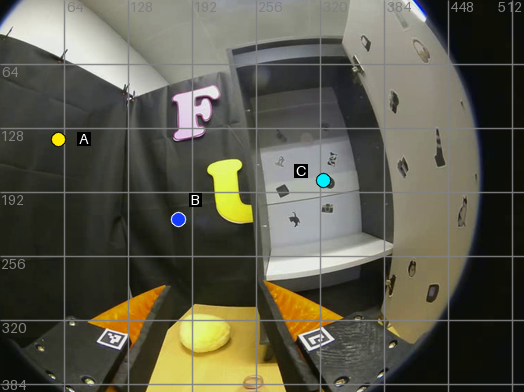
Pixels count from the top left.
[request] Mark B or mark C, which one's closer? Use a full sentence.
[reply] Of the two, mark C and mark B, the one nearest the camera is mark C.
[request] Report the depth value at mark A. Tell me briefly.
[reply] The scene depth at mark A is 66.2 cm.
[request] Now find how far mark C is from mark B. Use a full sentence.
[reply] A straight line from mark B to mark C would be 67.0 cm long.
